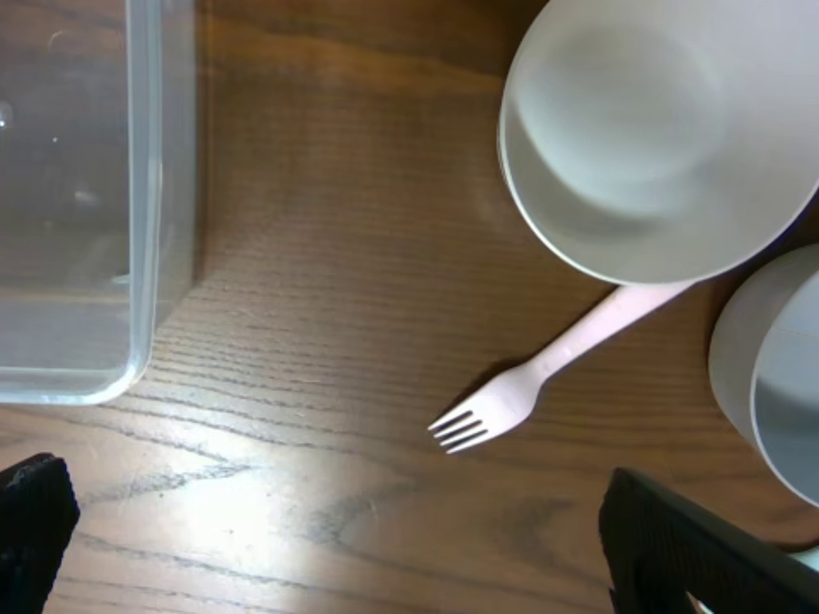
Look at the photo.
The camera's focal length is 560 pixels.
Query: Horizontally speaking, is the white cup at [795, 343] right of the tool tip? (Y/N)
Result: Y
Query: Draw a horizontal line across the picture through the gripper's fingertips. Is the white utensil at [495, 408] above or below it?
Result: above
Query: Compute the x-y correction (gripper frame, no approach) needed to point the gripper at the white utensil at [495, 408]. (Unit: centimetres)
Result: right 7.6 cm / down 8.0 cm
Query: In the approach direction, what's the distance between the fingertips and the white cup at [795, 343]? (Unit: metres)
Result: 0.155 m
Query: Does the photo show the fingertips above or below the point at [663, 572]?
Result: above
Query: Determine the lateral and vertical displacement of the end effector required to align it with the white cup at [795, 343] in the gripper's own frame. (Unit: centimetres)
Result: right 21.7 cm / down 5.2 cm
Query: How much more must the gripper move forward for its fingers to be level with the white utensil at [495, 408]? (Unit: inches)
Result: 5.6 in
